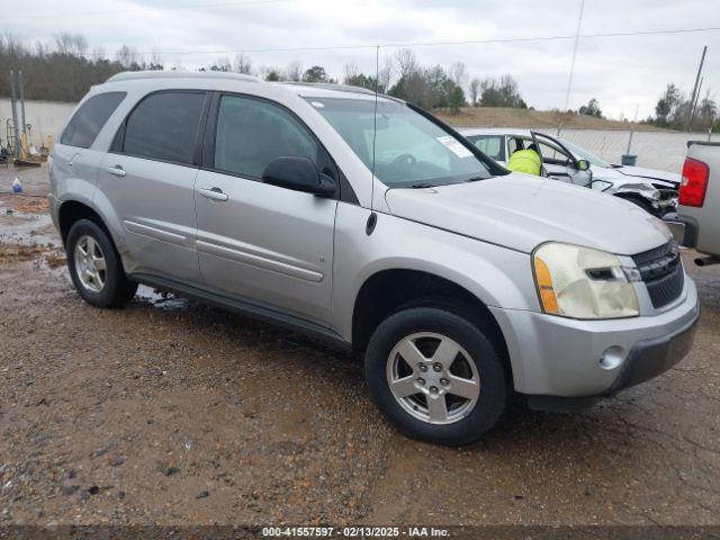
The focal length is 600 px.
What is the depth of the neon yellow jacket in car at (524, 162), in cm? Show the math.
Edge pixels: (506, 163), (542, 163)
Physical size: about 39.1 cm
Size in the image = 542 - 506 = 36 px
Depth = focal length * physical size / size in the image = 600 * 39.1 / 36 = 651.7 cm
